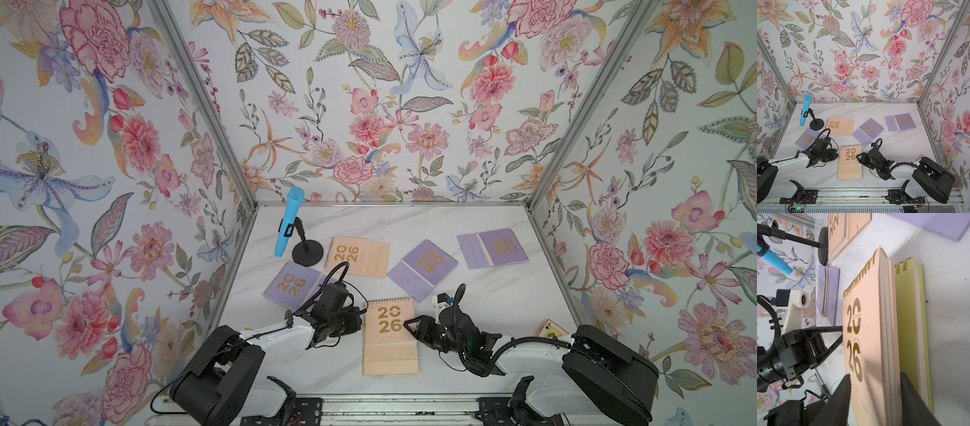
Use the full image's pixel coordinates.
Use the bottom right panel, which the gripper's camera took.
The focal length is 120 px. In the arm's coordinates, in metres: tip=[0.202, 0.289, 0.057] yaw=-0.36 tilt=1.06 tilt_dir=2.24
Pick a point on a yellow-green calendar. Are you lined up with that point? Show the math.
Yellow-green calendar: at (906, 308)
Spot straight below the gripper: (874, 383)
Error right in the picture ≈ 0.007 m
Error up in the picture ≈ 0.056 m
Picture right, in the arm's axes = (cos(yaw), sin(yaw)) = (cos(-0.36), sin(-0.36)) = (0.936, -0.352)
Picture up, in the arm's axes = (-sin(yaw), cos(yaw)) = (0.352, 0.936)
Move = error right × picture right + error up × picture up = 0.007 × (0.936, -0.352) + 0.056 × (0.352, 0.936) = (0.026, 0.050) m
Goal = tip + move = (0.202, 0.289) + (0.026, 0.050) = (0.228, 0.339) m
Length of the move = √(0.026² + 0.050²) = 0.056 m
Lined up (within 0.02 m)? 0.056 ≥ 0.02, so no
